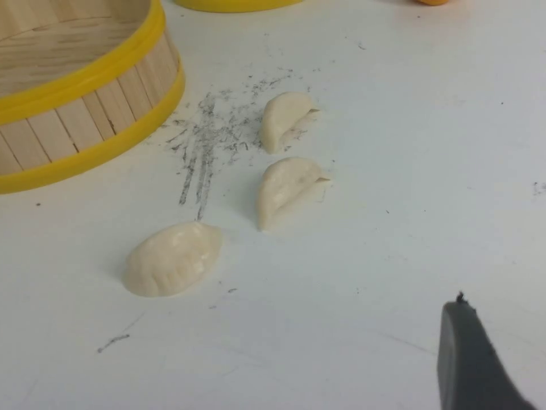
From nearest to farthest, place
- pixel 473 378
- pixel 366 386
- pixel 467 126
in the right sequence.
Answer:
pixel 473 378
pixel 366 386
pixel 467 126

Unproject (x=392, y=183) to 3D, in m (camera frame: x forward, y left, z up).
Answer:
(0.306, -0.072, 0.013)

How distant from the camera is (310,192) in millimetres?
320

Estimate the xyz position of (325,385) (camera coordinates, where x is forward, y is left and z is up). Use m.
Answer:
(0.226, -0.023, -0.080)

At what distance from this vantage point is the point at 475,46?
0.391 metres

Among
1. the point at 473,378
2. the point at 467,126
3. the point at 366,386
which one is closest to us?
the point at 473,378

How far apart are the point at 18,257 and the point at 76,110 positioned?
0.331 feet

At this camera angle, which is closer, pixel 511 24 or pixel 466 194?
pixel 466 194

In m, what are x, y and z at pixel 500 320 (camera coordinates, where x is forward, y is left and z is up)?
(0.230, -0.104, -0.053)

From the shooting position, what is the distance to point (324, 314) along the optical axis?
25.3 cm

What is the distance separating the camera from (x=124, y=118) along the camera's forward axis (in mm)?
365

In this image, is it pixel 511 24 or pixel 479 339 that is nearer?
pixel 479 339

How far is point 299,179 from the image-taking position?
1.038ft

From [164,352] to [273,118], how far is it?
0.171 metres

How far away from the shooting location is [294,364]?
237 mm

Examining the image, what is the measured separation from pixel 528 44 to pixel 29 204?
1.248 feet

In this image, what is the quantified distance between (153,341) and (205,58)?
0.272 meters

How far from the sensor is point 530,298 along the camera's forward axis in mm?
234

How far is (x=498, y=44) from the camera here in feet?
1.274

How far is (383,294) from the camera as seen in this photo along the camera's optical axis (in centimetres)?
25.3

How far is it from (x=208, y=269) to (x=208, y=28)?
0.293 metres

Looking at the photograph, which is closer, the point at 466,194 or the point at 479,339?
the point at 479,339

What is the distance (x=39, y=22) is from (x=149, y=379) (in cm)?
34.7
